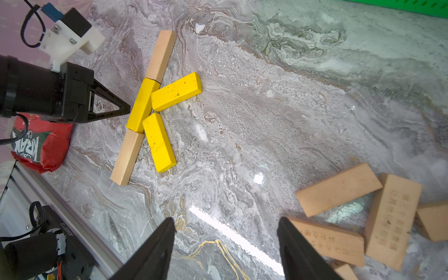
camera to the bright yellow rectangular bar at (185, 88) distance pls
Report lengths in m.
approx. 0.250 m
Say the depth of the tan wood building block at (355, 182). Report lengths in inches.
approx. 6.2 in
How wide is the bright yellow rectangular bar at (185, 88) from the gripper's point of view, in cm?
approx. 3.3 cm
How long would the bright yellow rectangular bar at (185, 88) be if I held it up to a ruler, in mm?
approx. 93 mm
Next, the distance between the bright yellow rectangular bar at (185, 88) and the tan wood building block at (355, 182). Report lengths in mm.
approx. 242 mm
